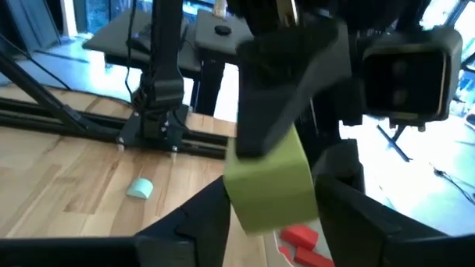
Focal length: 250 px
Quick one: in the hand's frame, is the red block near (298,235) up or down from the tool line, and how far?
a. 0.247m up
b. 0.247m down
b. 0.247m down
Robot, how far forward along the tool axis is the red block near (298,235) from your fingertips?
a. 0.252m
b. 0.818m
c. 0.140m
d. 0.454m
a. 0.252m
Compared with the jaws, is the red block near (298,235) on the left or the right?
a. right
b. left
a. right
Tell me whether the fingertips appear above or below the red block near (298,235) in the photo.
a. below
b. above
b. above
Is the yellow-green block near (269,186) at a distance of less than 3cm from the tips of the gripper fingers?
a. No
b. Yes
b. Yes
